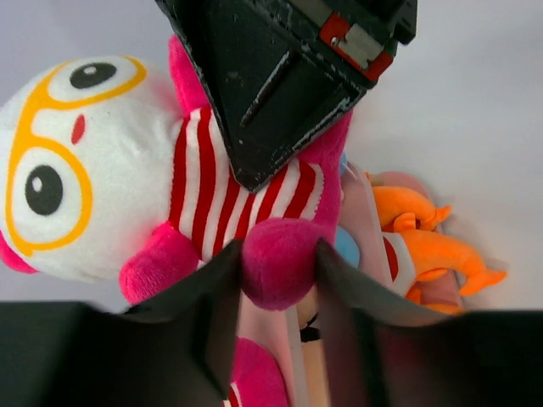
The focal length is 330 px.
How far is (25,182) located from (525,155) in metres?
0.57

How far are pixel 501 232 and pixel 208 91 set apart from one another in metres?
0.52

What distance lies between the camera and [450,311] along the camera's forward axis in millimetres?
473

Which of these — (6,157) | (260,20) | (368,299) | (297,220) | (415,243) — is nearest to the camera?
(368,299)

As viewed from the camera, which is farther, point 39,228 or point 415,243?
point 415,243

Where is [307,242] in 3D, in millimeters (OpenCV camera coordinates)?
(12, 15, 130)

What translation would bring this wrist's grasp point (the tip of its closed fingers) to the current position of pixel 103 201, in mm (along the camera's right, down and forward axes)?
(-81, -20, 4)

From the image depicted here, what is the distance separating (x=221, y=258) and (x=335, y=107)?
62mm

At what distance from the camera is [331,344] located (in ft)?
0.30

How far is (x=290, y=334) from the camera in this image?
1.004 feet

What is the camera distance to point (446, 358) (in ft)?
0.12

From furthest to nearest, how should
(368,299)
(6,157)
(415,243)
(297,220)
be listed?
(415,243) > (6,157) > (297,220) > (368,299)

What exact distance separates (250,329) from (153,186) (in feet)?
0.79

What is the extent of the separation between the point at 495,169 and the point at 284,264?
1.659ft

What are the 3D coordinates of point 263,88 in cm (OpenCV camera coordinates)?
(-0.4, -4.0, 11.5)

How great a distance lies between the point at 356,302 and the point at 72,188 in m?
0.14

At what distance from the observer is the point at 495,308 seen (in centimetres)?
48.2

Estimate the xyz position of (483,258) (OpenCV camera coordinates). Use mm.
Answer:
(316, 83, 501)

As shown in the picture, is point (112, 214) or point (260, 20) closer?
point (260, 20)

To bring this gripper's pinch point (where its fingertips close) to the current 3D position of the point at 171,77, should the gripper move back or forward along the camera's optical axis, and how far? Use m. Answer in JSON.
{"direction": "forward", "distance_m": 0.024}

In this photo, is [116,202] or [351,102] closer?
[351,102]

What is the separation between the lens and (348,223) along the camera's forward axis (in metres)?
0.47

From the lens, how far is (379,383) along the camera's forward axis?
0.06 m

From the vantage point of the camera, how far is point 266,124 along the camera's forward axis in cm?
12.7

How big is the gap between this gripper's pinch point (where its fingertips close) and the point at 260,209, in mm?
21

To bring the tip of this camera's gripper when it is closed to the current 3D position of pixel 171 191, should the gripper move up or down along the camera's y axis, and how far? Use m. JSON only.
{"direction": "up", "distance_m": 0.025}

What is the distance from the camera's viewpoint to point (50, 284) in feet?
1.72
